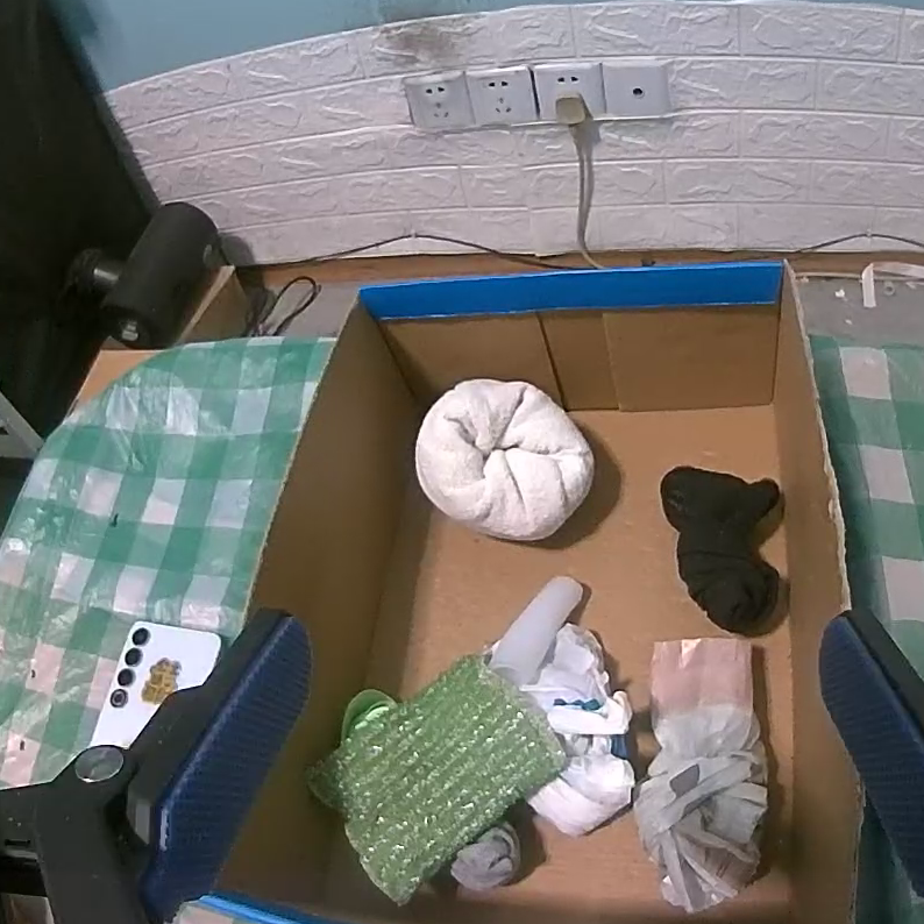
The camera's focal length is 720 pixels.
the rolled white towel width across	0.088 m
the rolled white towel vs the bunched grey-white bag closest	The bunched grey-white bag
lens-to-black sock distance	0.321 m
